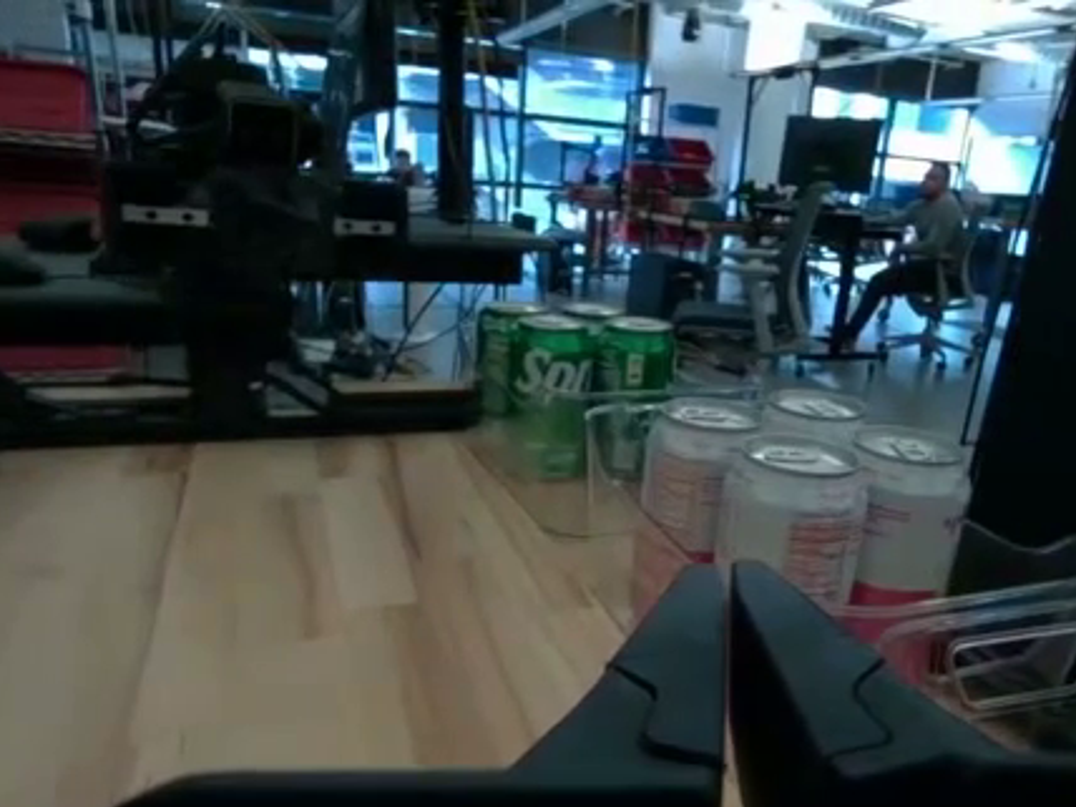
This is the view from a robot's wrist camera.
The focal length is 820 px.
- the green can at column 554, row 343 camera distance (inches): 24.5
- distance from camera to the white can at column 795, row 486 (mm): 352
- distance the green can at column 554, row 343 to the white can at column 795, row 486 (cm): 31.4
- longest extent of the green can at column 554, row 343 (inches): 5.0
